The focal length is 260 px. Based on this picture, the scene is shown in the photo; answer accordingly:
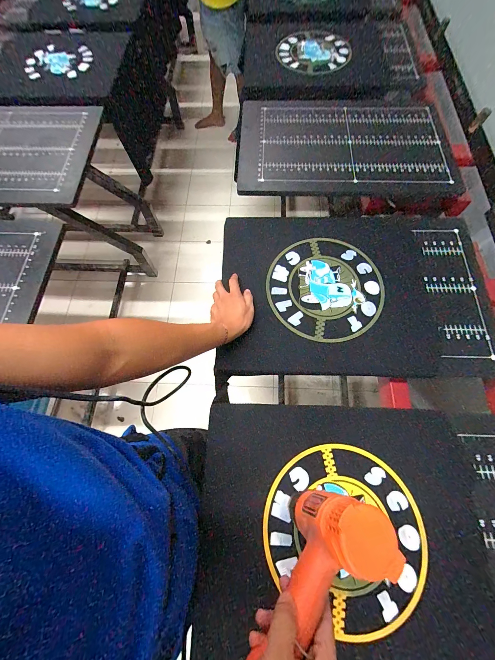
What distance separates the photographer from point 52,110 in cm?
87.9

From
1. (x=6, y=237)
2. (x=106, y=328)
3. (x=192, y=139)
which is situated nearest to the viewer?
(x=106, y=328)

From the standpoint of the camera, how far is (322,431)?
1.630 feet

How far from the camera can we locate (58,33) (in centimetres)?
106.2

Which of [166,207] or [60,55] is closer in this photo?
[60,55]

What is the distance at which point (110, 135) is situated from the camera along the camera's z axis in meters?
2.165

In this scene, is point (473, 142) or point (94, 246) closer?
point (473, 142)

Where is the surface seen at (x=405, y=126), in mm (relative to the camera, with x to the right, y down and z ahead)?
(486, -625, 803)

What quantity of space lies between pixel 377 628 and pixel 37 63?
191.1 cm

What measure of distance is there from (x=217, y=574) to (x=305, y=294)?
0.512 meters

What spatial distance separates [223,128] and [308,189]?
7.211 feet

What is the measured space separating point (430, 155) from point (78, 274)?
76.94 inches

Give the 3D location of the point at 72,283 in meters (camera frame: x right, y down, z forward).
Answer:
(-1.190, -0.315, 1.784)

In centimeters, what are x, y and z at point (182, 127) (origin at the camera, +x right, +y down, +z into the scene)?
(-51.4, -160.7, 207.2)

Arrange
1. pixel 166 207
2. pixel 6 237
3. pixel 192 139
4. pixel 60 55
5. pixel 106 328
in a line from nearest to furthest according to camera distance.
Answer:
pixel 106 328 → pixel 6 237 → pixel 60 55 → pixel 166 207 → pixel 192 139

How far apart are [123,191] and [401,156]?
64.02 inches

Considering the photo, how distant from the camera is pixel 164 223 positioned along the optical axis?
6.494 ft

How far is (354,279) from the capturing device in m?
0.609

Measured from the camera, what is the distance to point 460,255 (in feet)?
2.052

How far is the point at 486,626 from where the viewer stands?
401 mm

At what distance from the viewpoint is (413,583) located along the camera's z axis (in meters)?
0.412

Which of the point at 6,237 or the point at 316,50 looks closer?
the point at 6,237

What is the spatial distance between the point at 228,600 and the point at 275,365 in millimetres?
358
